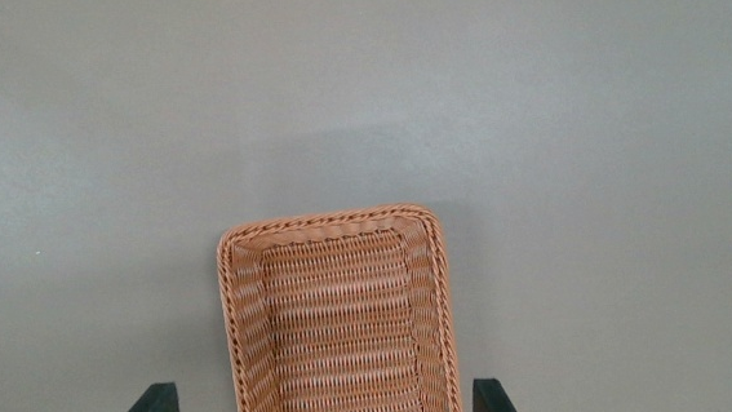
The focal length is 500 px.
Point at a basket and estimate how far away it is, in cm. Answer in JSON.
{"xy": [337, 305], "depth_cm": 59.7}
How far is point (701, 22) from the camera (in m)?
0.58
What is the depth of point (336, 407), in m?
0.60
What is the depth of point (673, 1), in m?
0.58
